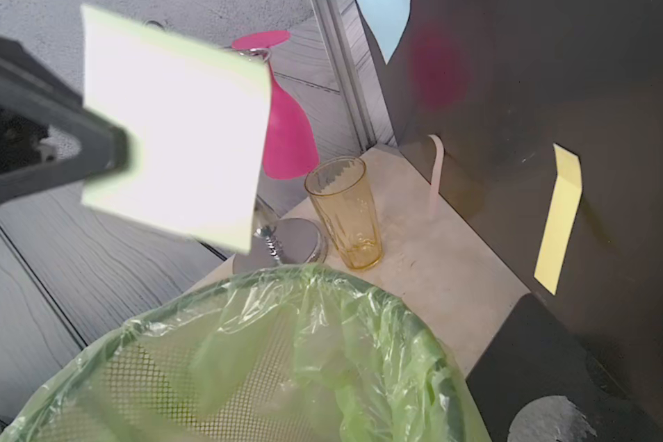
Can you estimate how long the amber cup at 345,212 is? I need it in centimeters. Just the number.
14.4

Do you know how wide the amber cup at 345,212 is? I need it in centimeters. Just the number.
7.0

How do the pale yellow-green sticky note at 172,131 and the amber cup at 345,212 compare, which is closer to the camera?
pale yellow-green sticky note

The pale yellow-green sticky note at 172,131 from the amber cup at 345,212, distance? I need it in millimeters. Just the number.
403

